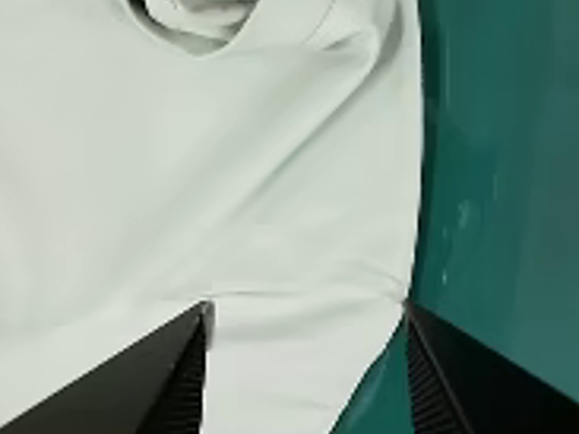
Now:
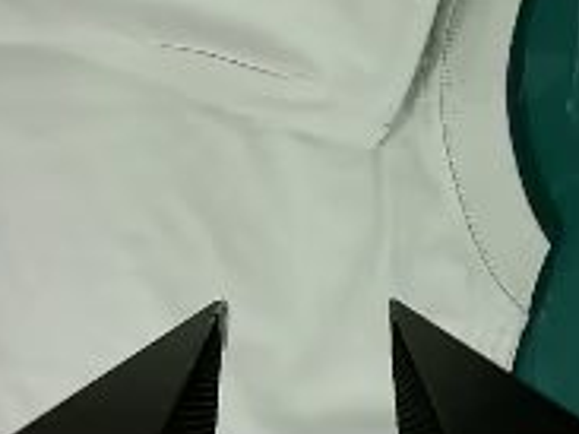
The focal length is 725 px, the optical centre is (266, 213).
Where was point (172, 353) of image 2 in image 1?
on the gripper
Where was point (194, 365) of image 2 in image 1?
on the gripper
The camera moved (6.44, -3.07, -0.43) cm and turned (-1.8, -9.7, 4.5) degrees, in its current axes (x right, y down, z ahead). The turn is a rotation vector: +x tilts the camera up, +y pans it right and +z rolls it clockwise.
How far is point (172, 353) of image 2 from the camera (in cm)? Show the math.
Match in image 1: it moves with the camera, so can't triangulate
Depth by eye ≈ 13.7 cm
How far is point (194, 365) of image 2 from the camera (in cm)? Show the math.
Match in image 1: it moves with the camera, so can't triangulate
Depth by eye ≈ 13.5 cm
